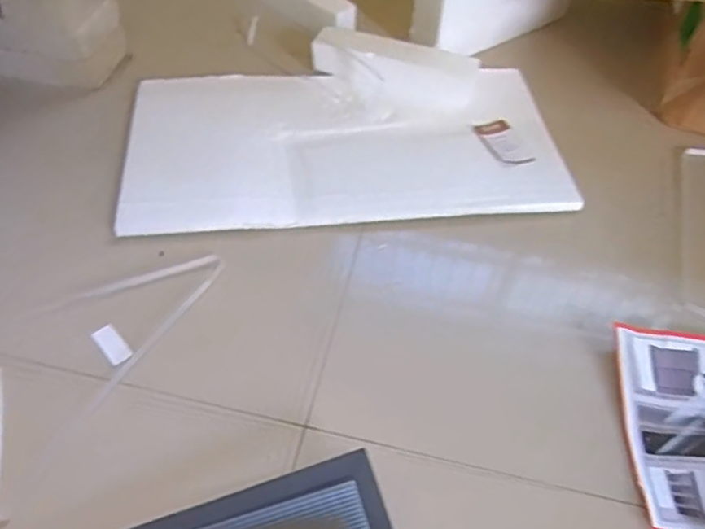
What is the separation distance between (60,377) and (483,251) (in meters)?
0.48

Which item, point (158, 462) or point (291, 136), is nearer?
point (158, 462)

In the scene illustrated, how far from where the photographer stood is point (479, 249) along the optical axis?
714 mm

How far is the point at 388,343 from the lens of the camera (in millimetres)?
629

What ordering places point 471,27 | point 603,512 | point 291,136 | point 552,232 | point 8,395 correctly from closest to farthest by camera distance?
point 603,512
point 8,395
point 552,232
point 291,136
point 471,27

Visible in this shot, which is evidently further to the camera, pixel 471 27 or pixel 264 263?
pixel 471 27

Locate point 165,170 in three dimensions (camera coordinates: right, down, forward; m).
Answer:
(-0.237, -0.119, 0.753)

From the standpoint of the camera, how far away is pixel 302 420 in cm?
57.4

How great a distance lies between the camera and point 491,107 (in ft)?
2.75

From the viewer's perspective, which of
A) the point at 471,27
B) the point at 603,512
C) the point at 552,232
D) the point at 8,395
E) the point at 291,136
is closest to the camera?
the point at 603,512

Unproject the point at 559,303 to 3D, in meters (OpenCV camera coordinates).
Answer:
(0.235, 0.044, 0.673)

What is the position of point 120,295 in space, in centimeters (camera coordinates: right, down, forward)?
(-25.4, 3.3, 65.0)

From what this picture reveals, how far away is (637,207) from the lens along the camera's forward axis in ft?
2.48

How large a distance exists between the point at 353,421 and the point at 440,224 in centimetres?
28.0

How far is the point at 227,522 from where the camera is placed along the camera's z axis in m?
0.49

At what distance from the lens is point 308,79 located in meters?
0.89

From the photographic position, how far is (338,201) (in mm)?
733

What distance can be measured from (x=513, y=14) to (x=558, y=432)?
67.5 centimetres

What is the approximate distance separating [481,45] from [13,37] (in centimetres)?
69.4

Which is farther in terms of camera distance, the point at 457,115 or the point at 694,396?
the point at 457,115

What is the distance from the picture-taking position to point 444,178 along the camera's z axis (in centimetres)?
76.0

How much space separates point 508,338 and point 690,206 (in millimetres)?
342

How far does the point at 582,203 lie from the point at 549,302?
15.8 centimetres
